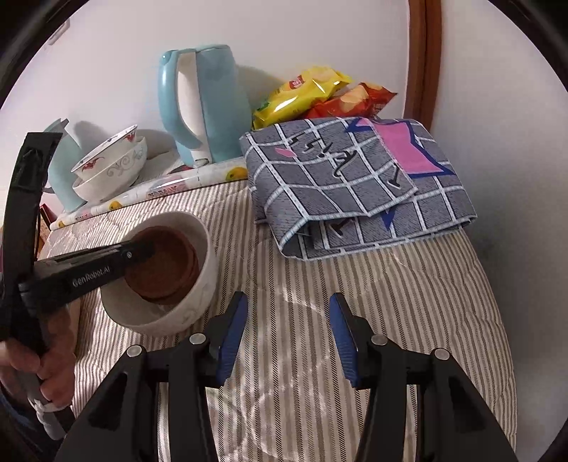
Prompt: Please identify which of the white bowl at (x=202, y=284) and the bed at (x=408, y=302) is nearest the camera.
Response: white bowl

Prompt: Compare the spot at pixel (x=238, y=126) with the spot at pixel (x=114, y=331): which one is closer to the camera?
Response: spot at pixel (x=114, y=331)

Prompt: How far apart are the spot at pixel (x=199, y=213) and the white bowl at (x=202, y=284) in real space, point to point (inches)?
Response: 6.1

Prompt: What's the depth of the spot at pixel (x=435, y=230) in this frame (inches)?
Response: 8.0

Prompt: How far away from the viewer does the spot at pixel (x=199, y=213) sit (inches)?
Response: 10.8

